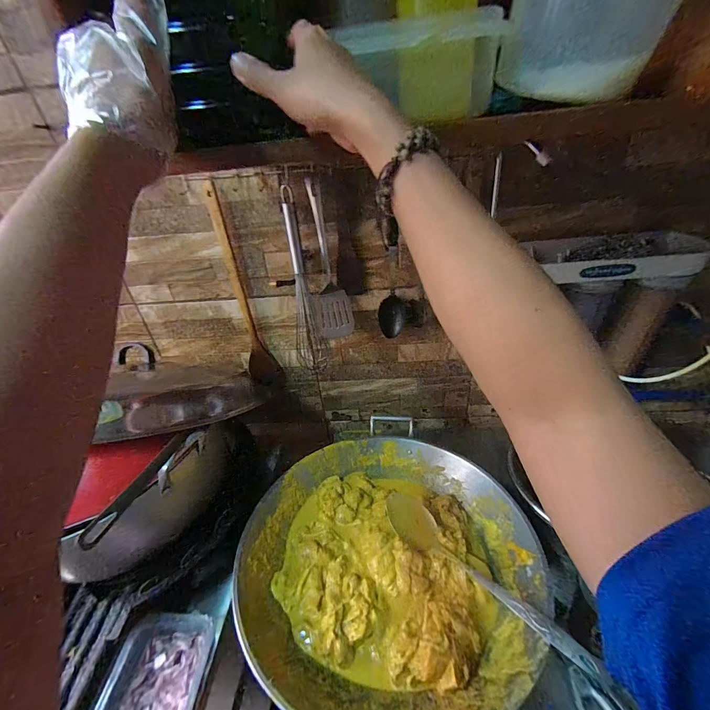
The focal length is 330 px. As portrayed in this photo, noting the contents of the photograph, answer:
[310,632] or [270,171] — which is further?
[270,171]

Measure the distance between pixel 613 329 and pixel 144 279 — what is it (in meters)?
0.963

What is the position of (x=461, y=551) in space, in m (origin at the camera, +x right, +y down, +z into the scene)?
(0.167, 0.310, 0.516)

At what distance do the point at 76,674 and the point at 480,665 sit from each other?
0.570 meters

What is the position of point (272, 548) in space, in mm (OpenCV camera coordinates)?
(-137, 320, 543)

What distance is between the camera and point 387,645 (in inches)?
17.38

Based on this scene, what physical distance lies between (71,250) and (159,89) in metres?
0.126

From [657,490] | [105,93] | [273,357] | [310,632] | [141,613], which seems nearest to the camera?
[657,490]

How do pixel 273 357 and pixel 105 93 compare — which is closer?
pixel 105 93

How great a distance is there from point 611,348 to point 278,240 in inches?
27.18

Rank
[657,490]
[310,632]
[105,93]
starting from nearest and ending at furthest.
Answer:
[657,490] < [105,93] < [310,632]

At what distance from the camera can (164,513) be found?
0.648 meters

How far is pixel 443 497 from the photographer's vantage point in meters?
0.618

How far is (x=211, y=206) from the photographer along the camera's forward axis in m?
0.607

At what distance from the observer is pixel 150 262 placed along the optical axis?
69.7 cm

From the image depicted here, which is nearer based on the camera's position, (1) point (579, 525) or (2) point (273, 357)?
(1) point (579, 525)

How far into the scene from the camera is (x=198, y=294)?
745mm

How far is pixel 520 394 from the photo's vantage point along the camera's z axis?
19.4 cm

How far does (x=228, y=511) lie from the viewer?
0.744 m

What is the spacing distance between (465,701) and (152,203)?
35.37 inches

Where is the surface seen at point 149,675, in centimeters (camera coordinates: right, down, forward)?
(-31.8, 49.6, 50.7)

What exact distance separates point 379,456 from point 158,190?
0.680 meters

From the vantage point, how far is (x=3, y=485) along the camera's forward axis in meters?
0.127
